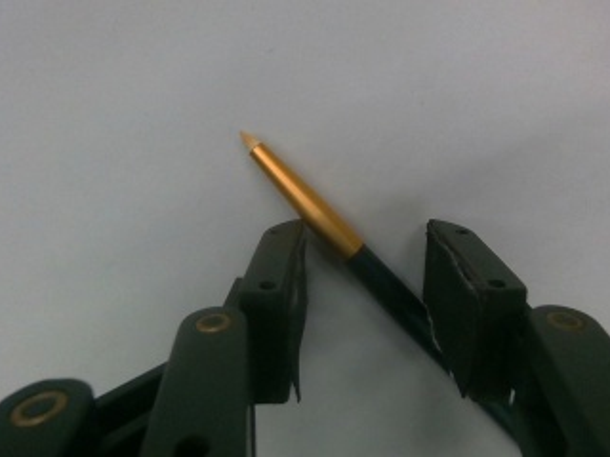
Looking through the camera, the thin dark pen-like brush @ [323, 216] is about 10.1 cm away.
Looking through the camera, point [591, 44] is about 10.3 cm away.
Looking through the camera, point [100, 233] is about 11.2 cm away.
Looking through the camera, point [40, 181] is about 11.1 cm away.
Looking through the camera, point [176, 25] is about 10.6 cm away.
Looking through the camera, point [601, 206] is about 10.7 cm away.
